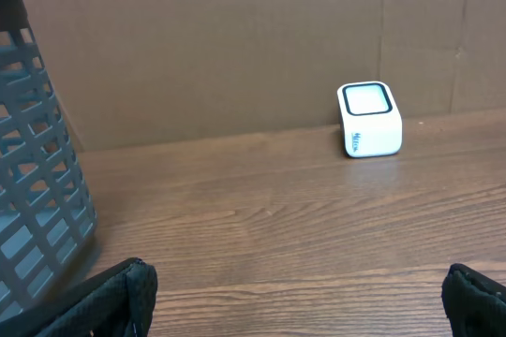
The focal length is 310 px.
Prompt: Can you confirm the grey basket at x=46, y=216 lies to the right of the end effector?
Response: No

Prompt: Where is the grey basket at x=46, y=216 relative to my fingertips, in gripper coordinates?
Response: 22.7 centimetres to the left, 8.6 centimetres down, 15.5 centimetres forward

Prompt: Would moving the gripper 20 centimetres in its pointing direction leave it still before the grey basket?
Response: No

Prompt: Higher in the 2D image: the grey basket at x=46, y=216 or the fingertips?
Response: The grey basket at x=46, y=216

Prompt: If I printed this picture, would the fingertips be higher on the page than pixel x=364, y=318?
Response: Yes

